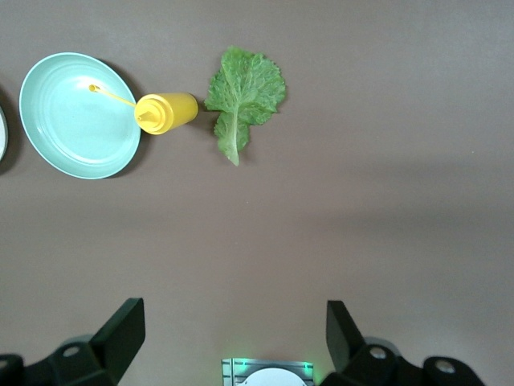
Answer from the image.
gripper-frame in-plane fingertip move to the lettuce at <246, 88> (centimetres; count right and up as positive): -0.5, 18.3
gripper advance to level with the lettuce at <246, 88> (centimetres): 33.3
